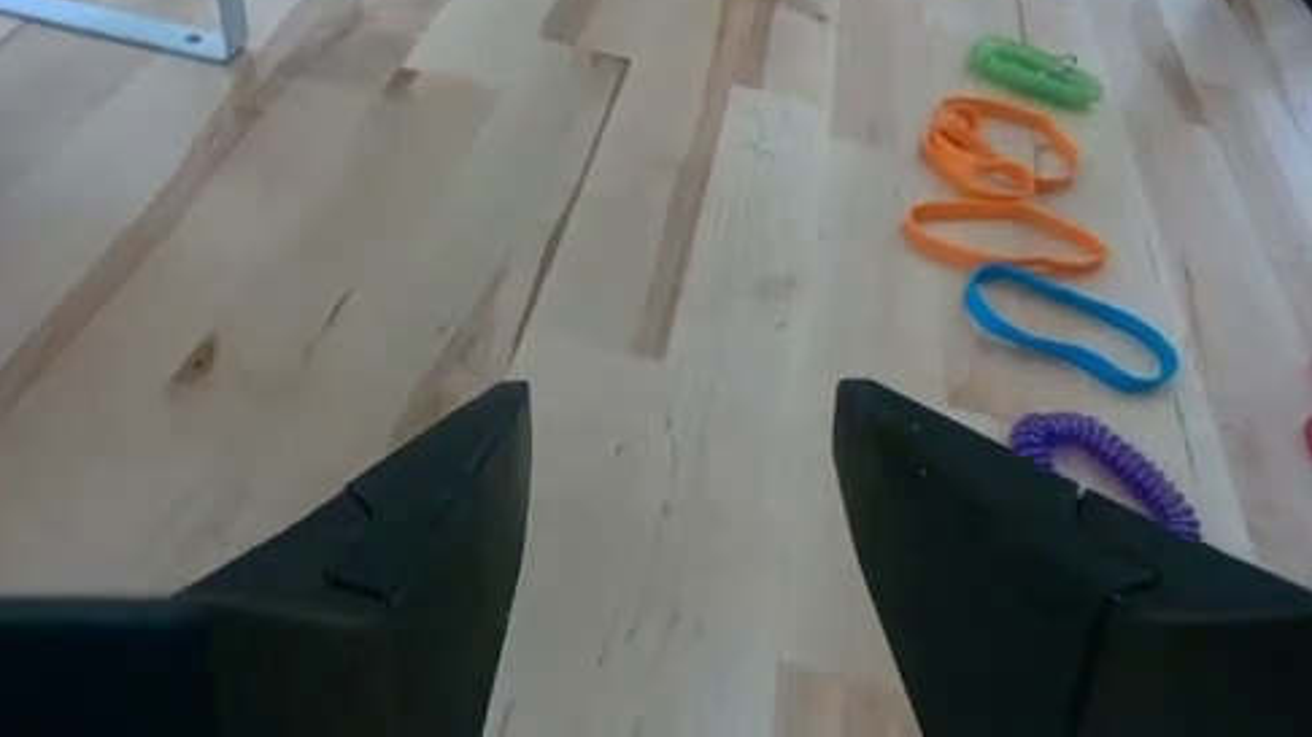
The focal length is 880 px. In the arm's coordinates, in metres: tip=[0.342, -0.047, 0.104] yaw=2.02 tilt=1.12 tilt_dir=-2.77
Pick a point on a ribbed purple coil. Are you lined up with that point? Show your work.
Ribbed purple coil: at (1048, 430)
Going straight down, the gripper lands at: (579, 712)
Error right in the image ~ 0.139 m
Error up in the image ~ 0.082 m
Image right, in the arm's axes = (cos(yaw), sin(yaw)) = (cos(2.02), sin(2.02)) = (-0.434, 0.901)
Image up, in the arm's axes = (-sin(yaw), cos(yaw)) = (-0.901, -0.434)
Move = error right * image right + error up * image up = 0.139 * (-0.434, 0.901) + 0.082 * (-0.901, -0.434) = (-0.134, 0.090) m
New position = tip + move = (0.342, -0.047) + (-0.134, 0.090) = (0.208, 0.043) m
Length of the move = sqrt((-0.134)**2 + 0.090**2) = 0.161 m
Lined up (within 0.02 m)? 0.161 >= 0.02, so no
